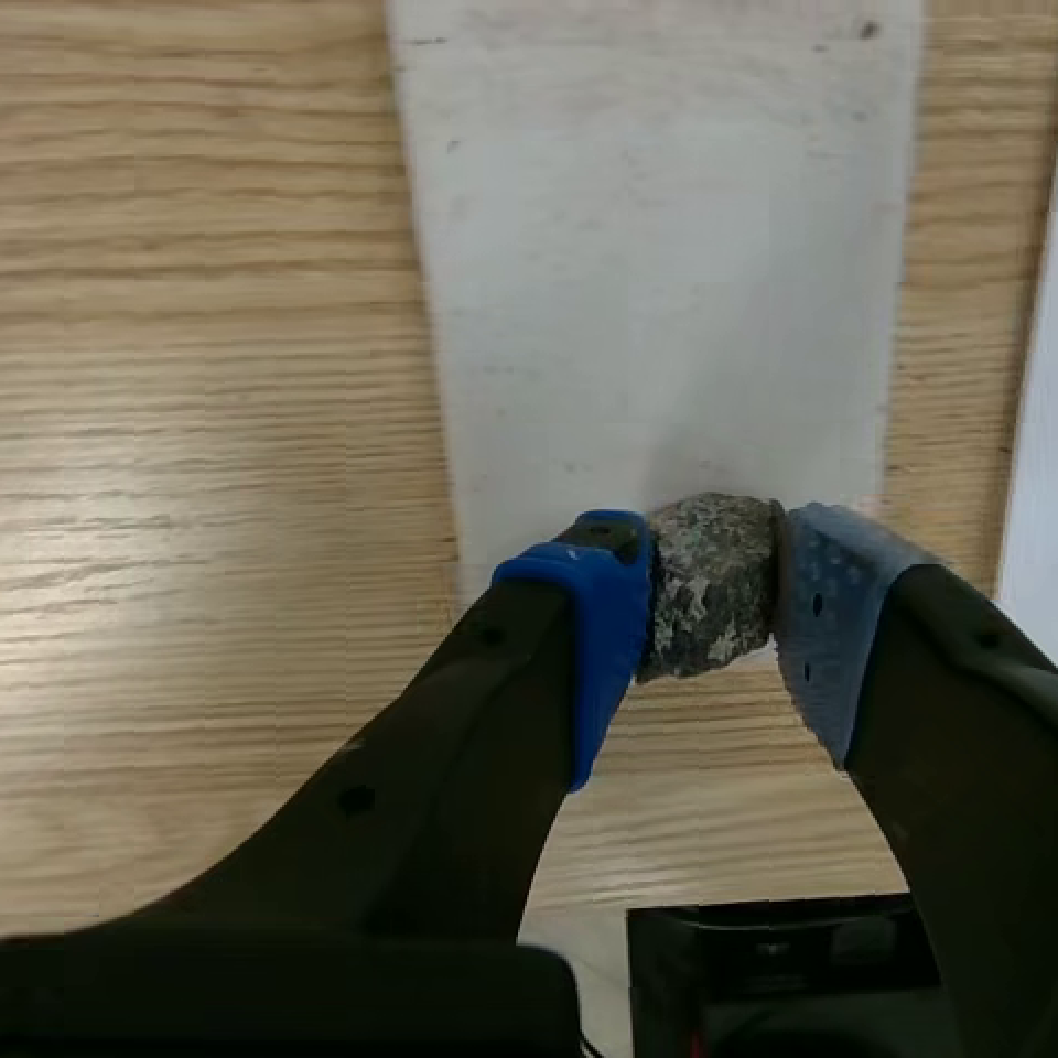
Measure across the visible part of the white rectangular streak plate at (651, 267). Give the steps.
True span ≈ 5.9 cm
Opposite edges: (428, 303), (898, 303)
Apparent span = 898 - 428 = 470 px
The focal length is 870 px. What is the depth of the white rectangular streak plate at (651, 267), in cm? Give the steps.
Distance = focal length × true span / apparent span = 870 × 5.9 / 470 = 10.9 cm
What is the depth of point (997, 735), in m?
0.09
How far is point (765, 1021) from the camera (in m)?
0.41
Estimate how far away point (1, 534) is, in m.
0.13
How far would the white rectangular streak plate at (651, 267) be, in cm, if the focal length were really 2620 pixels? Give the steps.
Distance = focal length × true span / apparent span = 2620 × 5.9 / 470 = 32.9 cm
